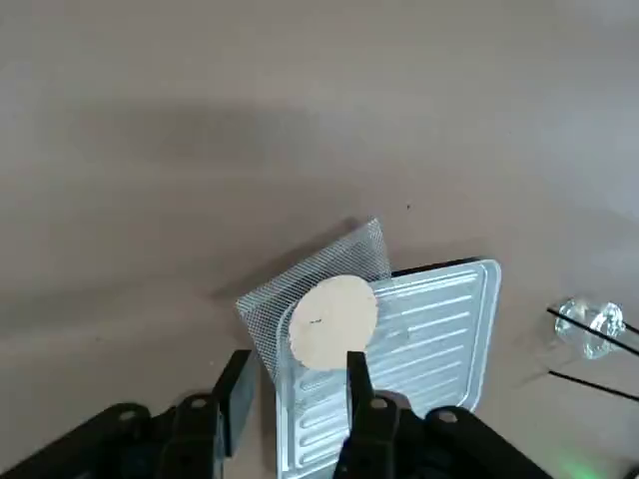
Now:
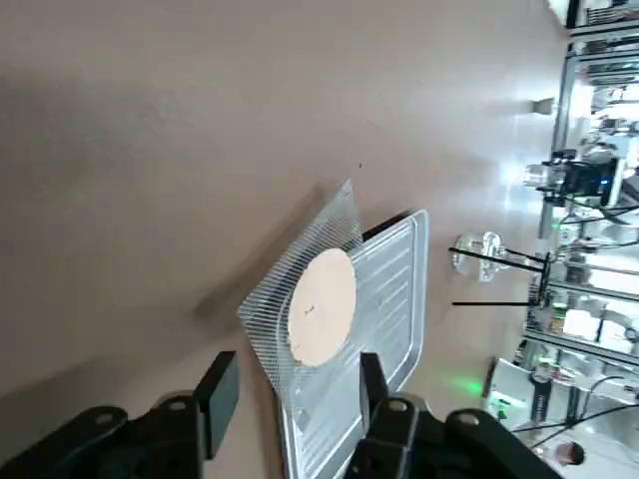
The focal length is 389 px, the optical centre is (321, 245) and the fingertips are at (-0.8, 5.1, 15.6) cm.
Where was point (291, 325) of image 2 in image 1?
[292, 328]
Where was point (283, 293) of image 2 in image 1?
[287, 300]
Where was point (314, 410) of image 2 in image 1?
[315, 409]
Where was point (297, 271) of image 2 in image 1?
[304, 286]
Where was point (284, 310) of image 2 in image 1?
[287, 315]
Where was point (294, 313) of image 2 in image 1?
[296, 319]
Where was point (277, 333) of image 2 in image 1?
[277, 331]
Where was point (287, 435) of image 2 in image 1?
[279, 424]
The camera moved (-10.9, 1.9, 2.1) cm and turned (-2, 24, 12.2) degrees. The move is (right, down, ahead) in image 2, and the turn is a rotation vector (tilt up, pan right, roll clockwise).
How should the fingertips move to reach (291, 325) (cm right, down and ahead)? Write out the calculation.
Same point in image 1: (292, 328)
Lens distortion: small
Without the rotation = (292, 328) rotated by (2, -24, -12.2) degrees = (135, 346)
Shift in x = 135 - 291 = -156 px
Pixels from centre = 135 - 321 = -186 px
Depth = (focal length * move right - pixels from centre * move ahead) / shift = (389 * (-10.9) - (-186) * 2.1) / (-156) = (-4240.1 - (-390.6)) / (-156) = -3849.5 / (-156) = 24.7 cm
Right of the camera = (x - centre x) * depth / focal length = (291 - 321) * 24.7 / 389 = -1.9 cm
Down from the camera = (y - centre y) * depth / focal length = (325 - 245) * 24.7 / 389 = 5.1 cm
Offset = (right, down, depth) - fingertips = (-1.9, 5.1, 24.7) - (-0.8, 5.1, 15.6) = (-1.1, 0.0, 9.1) cm
Would closing now pinch that exact spot? no
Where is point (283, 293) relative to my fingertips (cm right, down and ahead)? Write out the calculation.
Same point in image 1: (287, 300)
Lens distortion: small
Without the rotation = (287, 300) rotated by (2, -24, -12.2) degrees = (121, 318)
Shift in x = 121 - 283 = -162 px
Pixels from centre = 121 - 321 = -200 px
Depth = (focal length * move right - pixels from centre * move ahead) / shift = (389 * (-10.9) - (-200) * 2.1) / (-162) = (-4240.1 - (-420)) / (-162) = -3820.1 / (-162) = 23.6 cm
Right of the camera = (x - centre x) * depth / focal length = (283 - 321) * 23.6 / 389 = -2.3 cm
Down from the camera = (y - centre y) * depth / focal length = (293 - 245) * 23.6 / 389 = 2.9 cm
Offset = (right, down, depth) - fingertips = (-2.3, 2.9, 23.6) - (-0.8, 5.1, 15.6) = (-1.5, -2.2, 8.0) cm
Would closing now pinch that exact spot? no
